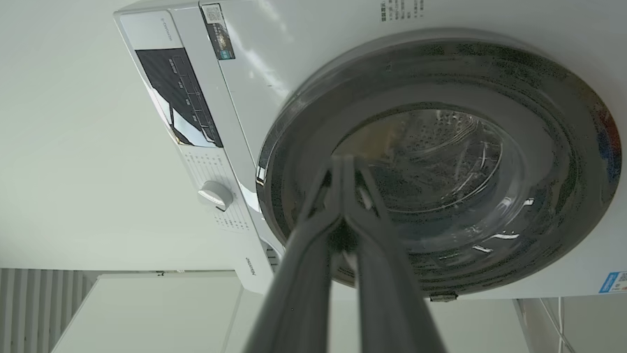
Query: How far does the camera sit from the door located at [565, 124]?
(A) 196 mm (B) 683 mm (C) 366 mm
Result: C
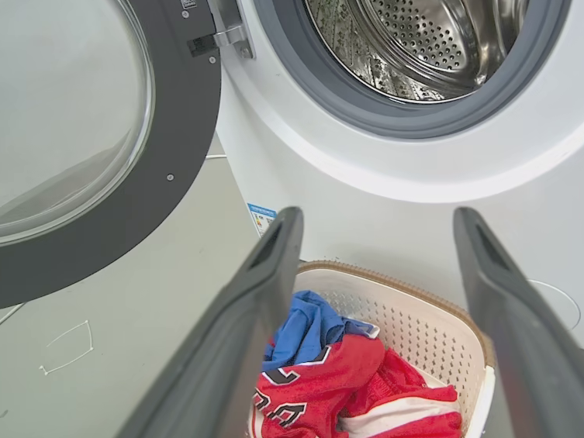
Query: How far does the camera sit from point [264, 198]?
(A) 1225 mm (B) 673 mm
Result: B
